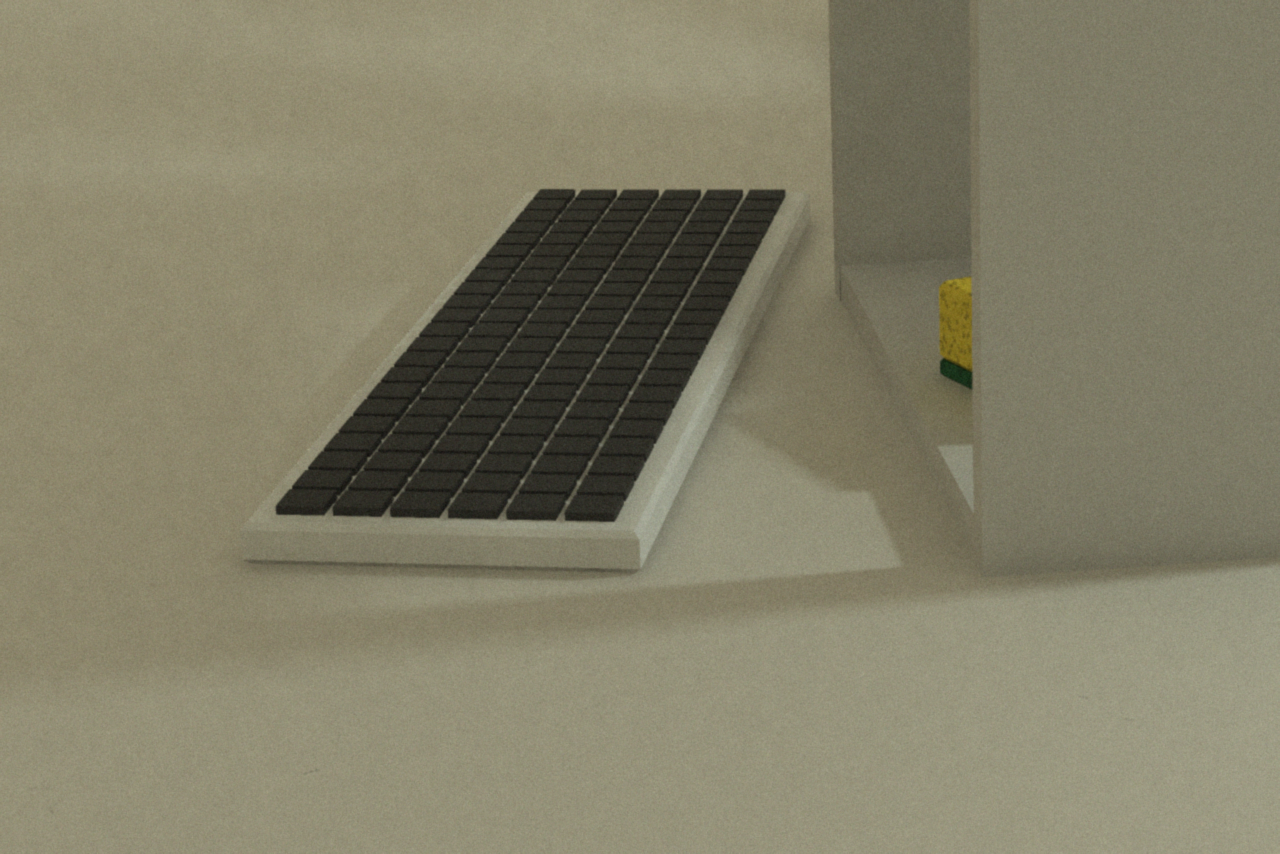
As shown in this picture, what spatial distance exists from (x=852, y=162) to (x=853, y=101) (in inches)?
0.98

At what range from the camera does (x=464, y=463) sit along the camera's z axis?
1006mm

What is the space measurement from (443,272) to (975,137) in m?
0.441

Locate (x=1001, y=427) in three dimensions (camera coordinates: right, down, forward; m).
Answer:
(0.110, 0.000, 0.919)

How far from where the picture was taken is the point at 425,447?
40.28 inches

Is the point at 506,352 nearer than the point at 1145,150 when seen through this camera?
No

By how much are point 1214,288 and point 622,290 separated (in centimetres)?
33.8

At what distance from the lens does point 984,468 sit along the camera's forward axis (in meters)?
0.923

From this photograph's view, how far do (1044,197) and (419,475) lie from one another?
232 mm

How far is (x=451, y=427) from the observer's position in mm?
1042

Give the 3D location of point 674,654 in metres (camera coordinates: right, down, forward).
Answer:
(0.010, 0.067, 0.887)

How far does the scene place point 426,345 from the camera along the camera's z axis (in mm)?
1137

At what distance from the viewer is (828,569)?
0.947 meters

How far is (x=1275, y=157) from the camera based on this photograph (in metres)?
0.900

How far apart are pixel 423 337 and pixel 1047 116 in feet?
1.088

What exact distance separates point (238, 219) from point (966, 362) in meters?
0.458

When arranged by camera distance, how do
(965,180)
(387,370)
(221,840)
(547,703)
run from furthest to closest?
(965,180) > (387,370) > (547,703) > (221,840)

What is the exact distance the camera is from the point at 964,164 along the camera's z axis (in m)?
1.217

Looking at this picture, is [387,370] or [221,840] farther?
[387,370]

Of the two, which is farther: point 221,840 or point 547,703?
point 547,703

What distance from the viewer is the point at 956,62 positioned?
120.3cm

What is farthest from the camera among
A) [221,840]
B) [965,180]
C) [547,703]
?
[965,180]

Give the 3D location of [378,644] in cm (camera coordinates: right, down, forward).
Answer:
(-7.8, 6.5, 90.4)
